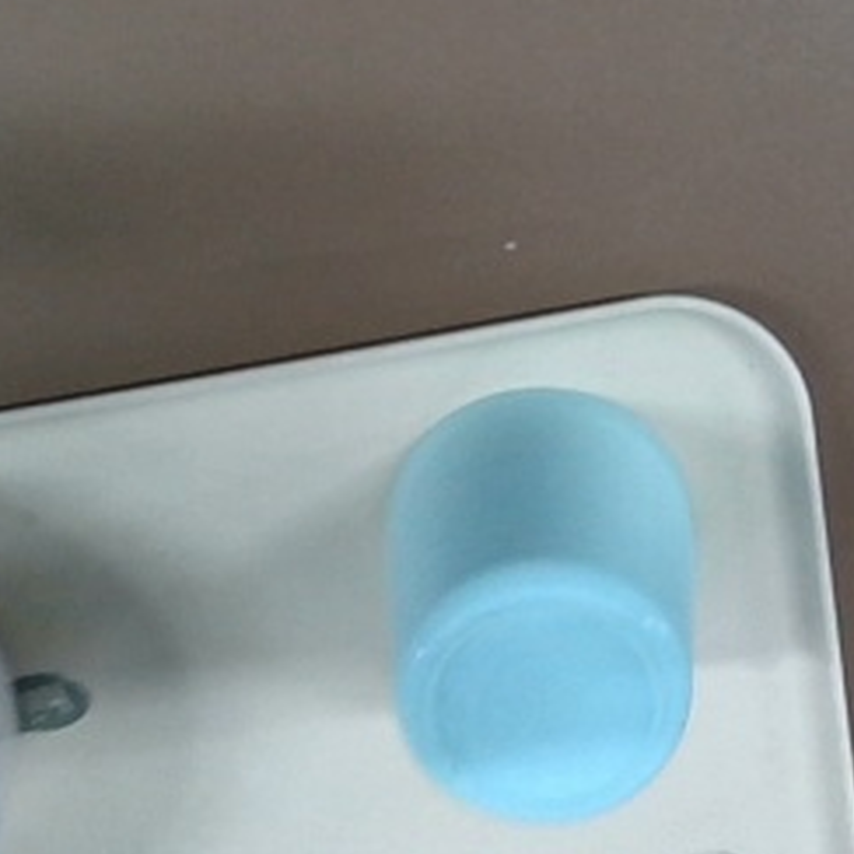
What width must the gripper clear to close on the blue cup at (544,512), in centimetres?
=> approx. 5.8 centimetres
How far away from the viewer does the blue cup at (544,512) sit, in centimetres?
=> approx. 26.8 centimetres
